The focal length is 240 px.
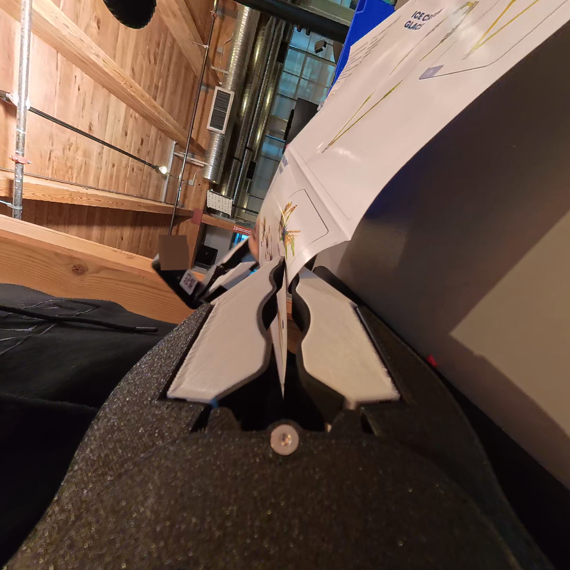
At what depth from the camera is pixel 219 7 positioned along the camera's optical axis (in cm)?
439.7

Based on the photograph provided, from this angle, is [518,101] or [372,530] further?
[518,101]

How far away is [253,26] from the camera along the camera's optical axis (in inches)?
166.24

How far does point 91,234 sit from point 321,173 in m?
4.052

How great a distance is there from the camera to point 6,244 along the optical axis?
29.18 inches

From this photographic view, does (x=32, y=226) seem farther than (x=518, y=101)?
Yes

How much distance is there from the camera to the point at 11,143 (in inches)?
80.25

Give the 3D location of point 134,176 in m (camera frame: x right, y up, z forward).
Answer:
(-2.275, 1.643, 3.682)

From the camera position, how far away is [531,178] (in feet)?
0.390

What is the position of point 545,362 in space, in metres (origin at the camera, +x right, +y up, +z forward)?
(0.099, -0.029, 0.091)

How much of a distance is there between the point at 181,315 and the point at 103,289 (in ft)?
0.837

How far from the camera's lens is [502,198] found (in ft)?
0.433

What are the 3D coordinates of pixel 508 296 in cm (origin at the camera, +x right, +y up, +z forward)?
(10.4, -0.5, 11.3)

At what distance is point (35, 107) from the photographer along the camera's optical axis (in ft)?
6.996

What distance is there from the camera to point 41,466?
17.0 centimetres

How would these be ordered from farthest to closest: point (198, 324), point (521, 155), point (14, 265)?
1. point (14, 265)
2. point (521, 155)
3. point (198, 324)

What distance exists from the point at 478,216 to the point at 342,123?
9.9 cm

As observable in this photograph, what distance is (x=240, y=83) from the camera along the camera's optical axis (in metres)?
4.427

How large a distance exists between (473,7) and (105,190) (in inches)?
161.95

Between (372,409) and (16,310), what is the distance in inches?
14.47

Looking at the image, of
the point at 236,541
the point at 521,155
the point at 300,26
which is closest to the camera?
the point at 236,541

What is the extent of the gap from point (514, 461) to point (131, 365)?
0.292m
